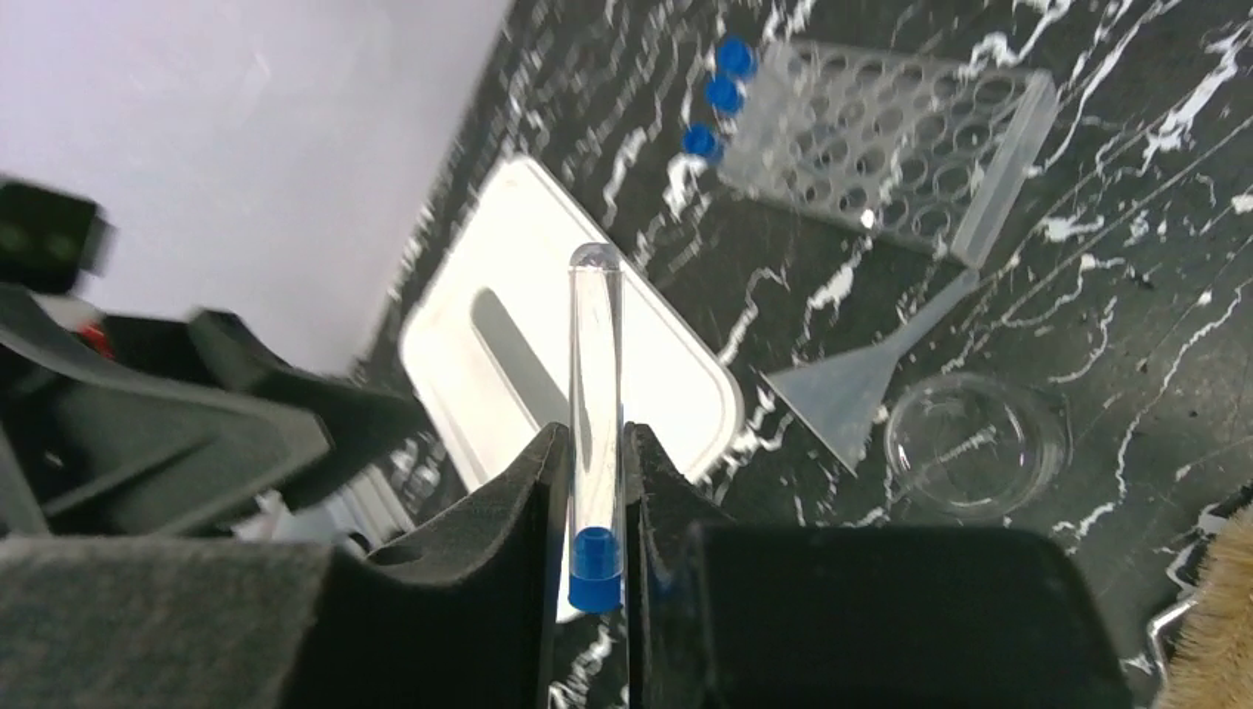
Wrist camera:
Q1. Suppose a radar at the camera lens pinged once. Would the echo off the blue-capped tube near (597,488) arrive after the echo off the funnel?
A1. no

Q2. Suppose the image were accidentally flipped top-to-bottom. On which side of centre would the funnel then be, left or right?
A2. right

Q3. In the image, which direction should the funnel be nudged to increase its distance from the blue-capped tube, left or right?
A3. right

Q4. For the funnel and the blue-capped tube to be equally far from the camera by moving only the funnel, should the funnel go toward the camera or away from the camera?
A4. toward the camera

